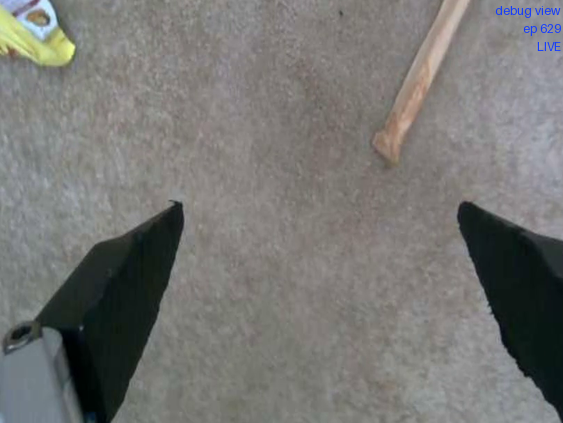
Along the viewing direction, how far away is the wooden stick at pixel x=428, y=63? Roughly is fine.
Around 10in.
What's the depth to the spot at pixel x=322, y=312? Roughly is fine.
Approximately 11in.
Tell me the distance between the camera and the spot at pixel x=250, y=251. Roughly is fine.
The spot at pixel x=250, y=251 sits about 11in away.
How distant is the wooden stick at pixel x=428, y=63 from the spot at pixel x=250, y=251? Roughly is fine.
The distance is about 7in.
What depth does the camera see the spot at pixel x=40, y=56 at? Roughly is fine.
I'd estimate 11in.
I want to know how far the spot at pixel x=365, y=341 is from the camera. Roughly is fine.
11in or so.
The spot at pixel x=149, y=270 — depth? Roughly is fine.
Looks like 4in.
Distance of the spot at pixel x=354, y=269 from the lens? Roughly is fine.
That's 11in.
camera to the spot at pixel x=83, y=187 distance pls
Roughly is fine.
The spot at pixel x=83, y=187 sits about 11in away.
